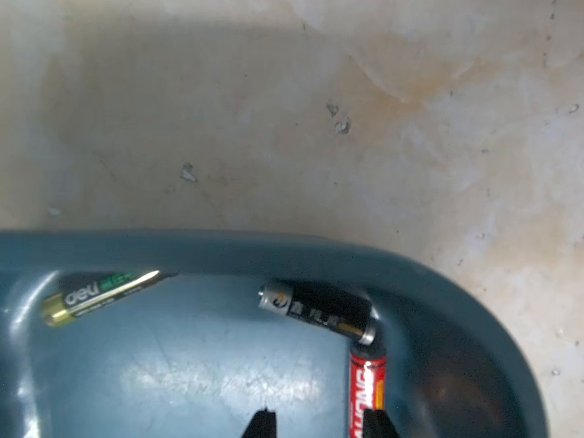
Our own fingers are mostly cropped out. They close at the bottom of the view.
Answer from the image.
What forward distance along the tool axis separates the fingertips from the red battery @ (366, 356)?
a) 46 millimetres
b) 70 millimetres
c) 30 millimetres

c)

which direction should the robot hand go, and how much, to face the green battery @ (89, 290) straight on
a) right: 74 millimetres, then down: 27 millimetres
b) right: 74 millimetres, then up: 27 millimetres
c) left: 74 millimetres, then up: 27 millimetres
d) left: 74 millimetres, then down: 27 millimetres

c)

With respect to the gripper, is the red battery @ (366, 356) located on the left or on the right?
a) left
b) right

b)

